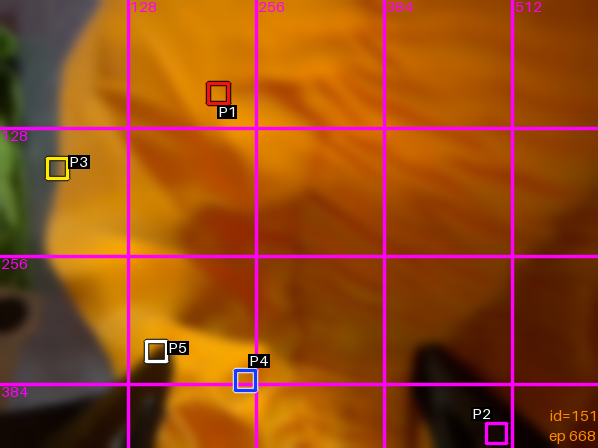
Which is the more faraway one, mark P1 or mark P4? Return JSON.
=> {"answer": "mark P4"}
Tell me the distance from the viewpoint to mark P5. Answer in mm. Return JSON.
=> {"answer_mm": 87}
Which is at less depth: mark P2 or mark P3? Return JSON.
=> {"answer": "mark P2"}
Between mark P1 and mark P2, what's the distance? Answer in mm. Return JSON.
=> {"answer_mm": 126}
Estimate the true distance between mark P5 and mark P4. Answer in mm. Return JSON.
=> {"answer_mm": 49}
